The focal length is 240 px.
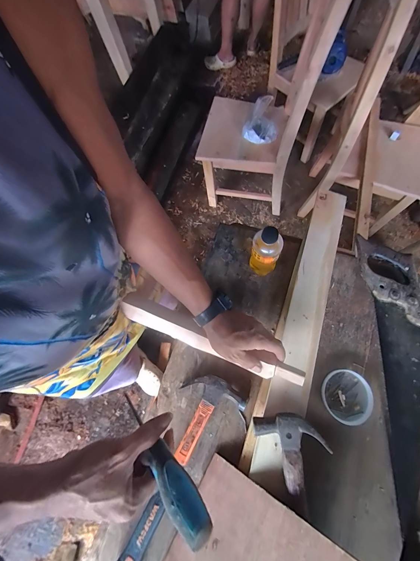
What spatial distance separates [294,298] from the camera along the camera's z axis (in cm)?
51.8

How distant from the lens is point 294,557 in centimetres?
38.8

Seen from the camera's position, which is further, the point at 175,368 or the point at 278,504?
the point at 175,368

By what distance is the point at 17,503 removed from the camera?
10.70 inches

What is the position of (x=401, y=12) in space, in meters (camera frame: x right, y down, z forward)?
(0.477, -0.669, 0.488)

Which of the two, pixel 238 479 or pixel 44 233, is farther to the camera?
pixel 238 479

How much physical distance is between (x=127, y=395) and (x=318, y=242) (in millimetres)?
1210

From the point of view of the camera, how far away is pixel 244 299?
0.561 meters

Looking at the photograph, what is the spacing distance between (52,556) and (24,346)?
1.424m

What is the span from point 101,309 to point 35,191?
0.738 feet

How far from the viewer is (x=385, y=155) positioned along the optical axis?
103.6 cm

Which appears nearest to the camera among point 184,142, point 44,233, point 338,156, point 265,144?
point 44,233

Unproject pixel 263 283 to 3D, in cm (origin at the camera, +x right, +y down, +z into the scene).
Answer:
(13.3, 0.2, 57.1)

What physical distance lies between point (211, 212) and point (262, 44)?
1.739 metres

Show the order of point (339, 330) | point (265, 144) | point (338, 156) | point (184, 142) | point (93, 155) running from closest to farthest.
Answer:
point (93, 155) < point (339, 330) < point (338, 156) < point (265, 144) < point (184, 142)

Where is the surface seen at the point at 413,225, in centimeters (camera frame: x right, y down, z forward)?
(123.9, -33.8, 132.4)

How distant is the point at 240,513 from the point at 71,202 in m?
0.524

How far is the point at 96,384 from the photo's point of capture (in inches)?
25.71

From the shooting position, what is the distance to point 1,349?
0.262m

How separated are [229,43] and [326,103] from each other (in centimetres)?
131.1

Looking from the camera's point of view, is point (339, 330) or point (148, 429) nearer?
point (148, 429)

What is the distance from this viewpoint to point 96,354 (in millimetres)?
560

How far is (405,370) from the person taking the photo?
472mm
